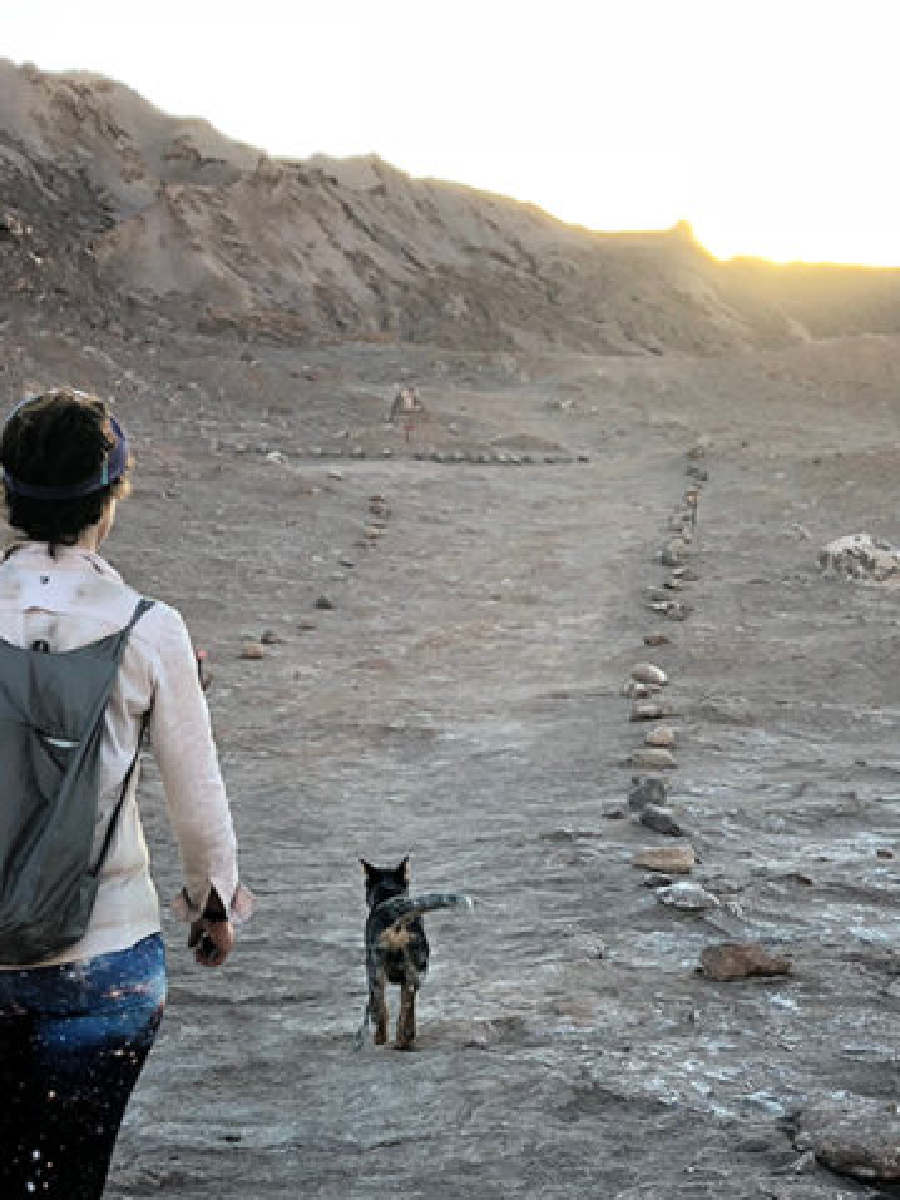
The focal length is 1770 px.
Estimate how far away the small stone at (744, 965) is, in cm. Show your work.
Edges: (696, 962), (792, 963)
Physical size ≈ 28.5 cm
Apparent size = √((792 − 696)² + (963 − 962)²) = 96 px
Distance = focal length × physical size / apparent size = 1770 × 28.5 / 96 = 525.5 cm
